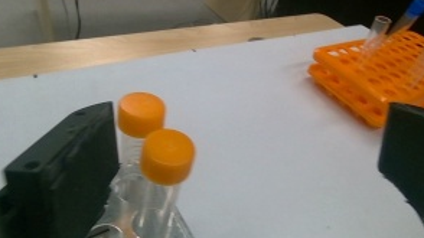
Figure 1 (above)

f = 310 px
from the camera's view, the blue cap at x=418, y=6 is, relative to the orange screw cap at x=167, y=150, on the right.
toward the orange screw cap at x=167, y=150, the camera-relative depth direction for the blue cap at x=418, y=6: closer
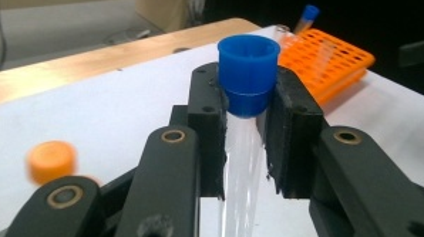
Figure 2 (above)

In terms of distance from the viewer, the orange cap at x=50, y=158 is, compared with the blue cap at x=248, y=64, farther.
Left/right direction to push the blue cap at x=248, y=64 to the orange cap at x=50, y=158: left.
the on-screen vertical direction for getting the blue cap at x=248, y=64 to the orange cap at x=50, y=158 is down
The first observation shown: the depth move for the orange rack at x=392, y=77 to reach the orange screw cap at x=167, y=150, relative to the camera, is closer
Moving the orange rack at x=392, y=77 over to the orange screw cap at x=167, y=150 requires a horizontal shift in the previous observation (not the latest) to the left.
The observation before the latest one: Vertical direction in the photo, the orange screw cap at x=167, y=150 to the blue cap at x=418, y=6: up.
